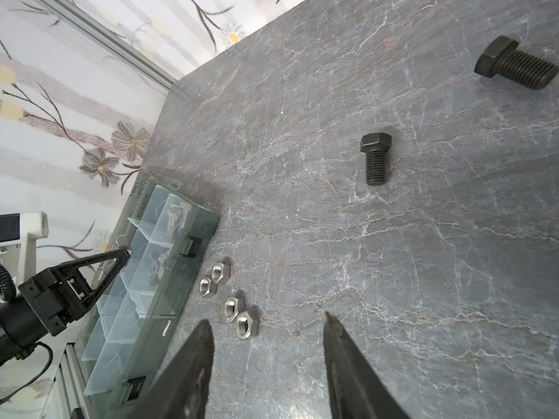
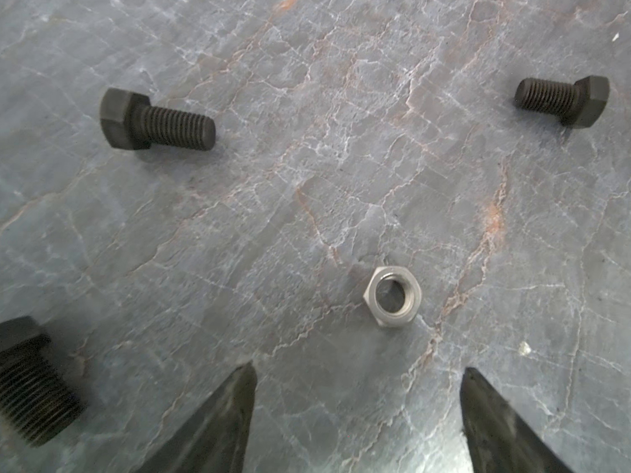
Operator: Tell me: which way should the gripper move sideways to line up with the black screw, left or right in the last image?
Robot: left
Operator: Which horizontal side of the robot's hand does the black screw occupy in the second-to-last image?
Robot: right
